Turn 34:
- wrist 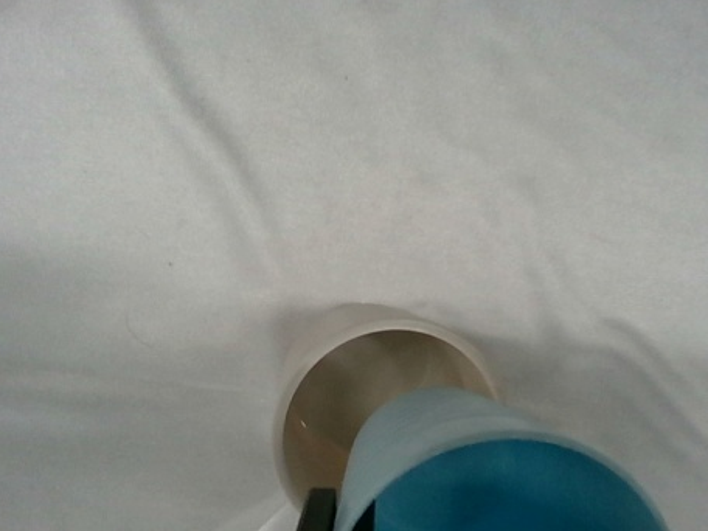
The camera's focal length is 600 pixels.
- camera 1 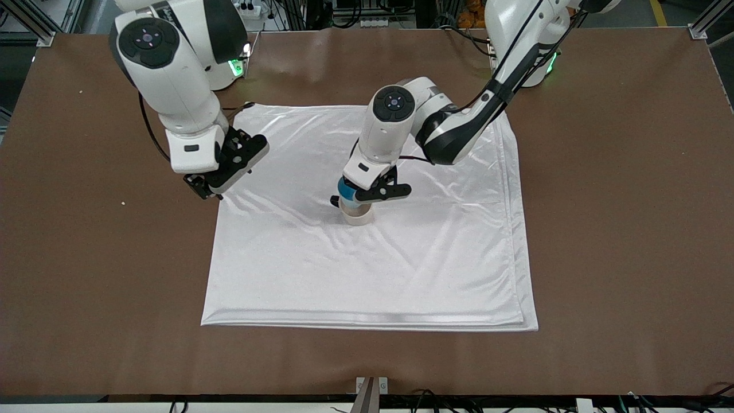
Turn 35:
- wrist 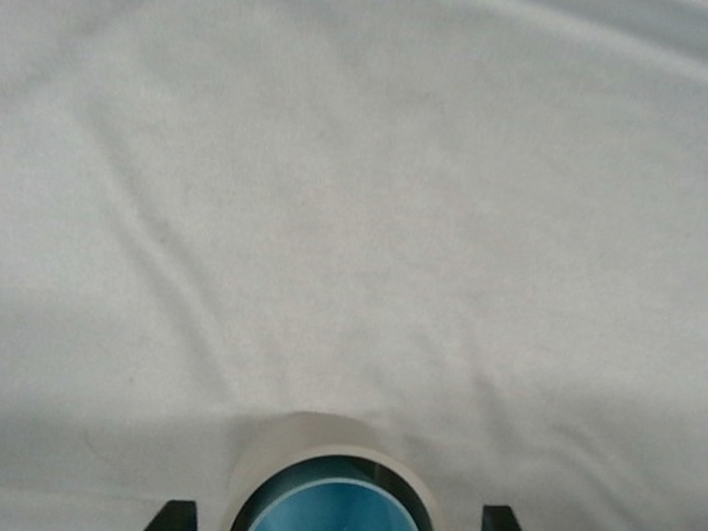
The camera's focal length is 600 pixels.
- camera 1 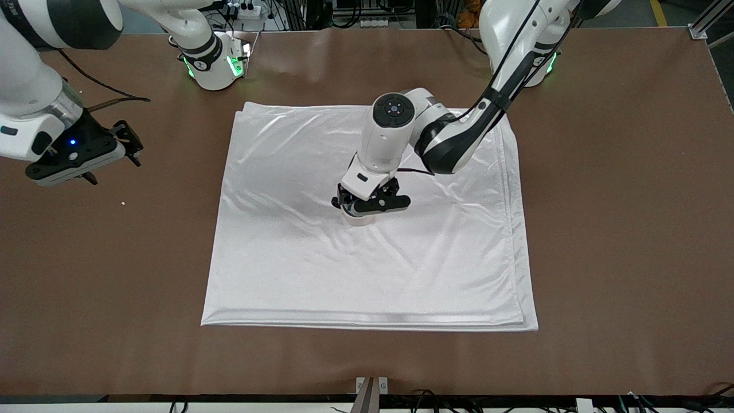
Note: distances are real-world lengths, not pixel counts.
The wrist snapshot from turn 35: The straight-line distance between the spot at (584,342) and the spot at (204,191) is 23 centimeters.
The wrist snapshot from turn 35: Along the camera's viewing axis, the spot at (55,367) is 30 centimeters out.
